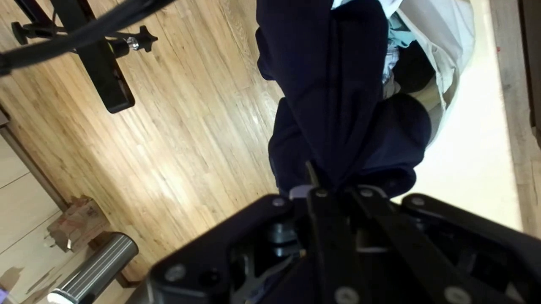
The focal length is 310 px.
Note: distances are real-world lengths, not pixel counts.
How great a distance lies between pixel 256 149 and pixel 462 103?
3.666 feet

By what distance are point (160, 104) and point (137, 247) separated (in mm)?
1516

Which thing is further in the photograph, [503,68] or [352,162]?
[503,68]

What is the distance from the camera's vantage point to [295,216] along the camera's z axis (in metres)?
0.123

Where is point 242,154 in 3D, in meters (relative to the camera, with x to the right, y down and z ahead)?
(-0.181, 0.009, 1.893)

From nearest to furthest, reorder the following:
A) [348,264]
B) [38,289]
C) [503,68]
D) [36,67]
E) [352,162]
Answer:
[348,264] < [352,162] < [503,68] < [36,67] < [38,289]

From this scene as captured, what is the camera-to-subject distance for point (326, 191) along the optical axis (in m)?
0.133

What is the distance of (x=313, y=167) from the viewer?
0.529 ft

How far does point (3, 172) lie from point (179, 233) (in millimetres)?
1412

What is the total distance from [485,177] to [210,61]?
134.2 centimetres

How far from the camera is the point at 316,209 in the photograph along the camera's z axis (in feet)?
0.375

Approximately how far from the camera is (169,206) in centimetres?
235.0

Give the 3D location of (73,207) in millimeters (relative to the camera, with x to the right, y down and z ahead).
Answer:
(-1638, 448, 2555)

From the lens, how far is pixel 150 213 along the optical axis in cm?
245.7

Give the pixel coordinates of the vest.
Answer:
(337,84)

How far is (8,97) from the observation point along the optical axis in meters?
2.266

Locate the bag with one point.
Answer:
[450,55]

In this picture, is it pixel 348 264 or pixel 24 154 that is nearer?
pixel 348 264

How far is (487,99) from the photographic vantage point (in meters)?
0.945
